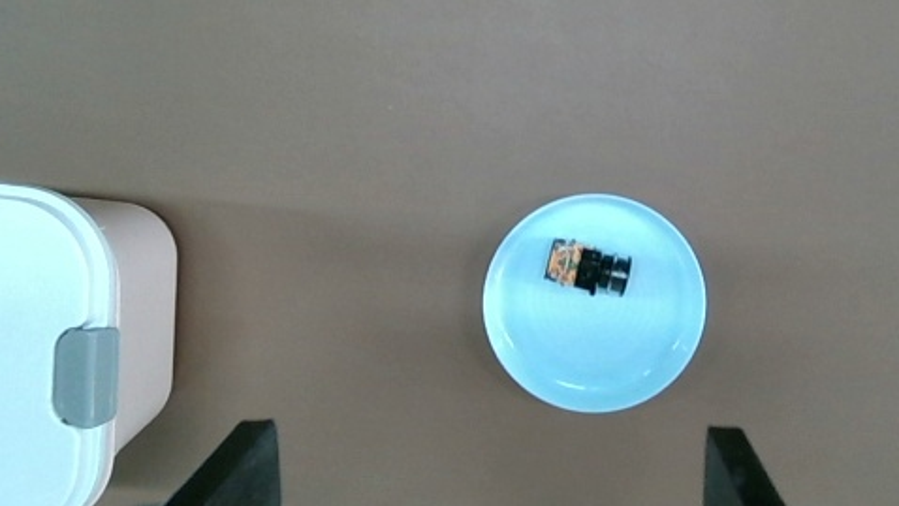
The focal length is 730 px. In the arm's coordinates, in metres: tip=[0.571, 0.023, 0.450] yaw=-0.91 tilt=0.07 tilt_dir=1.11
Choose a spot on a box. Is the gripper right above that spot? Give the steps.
Box: pixel (55, 281)
Spot straight below the gripper: (544, 221)
Gap right in the picture ≈ -0.317 m
Gap up in the picture ≈ -0.018 m
Picture right, in the arm's axes = (cos(yaw), sin(yaw)) = (cos(-0.91), sin(-0.91)) = (0.614, -0.790)
Picture up, in the arm's axes = (-sin(yaw), cos(yaw)) = (0.790, 0.614)
Move = gap right · picture right + gap up · picture up = -0.317 · (0.614, -0.790) + (-0.018) · (0.790, 0.614) = (-0.209, 0.239) m
Target = tip + move = (0.571, 0.023) + (-0.209, 0.239) = (0.362, 0.262) m
Length of the move = √((-0.209)² + 0.239²) = 0.317 m
Lined up (within 0.02 m)? 0.317 ≥ 0.02, so no
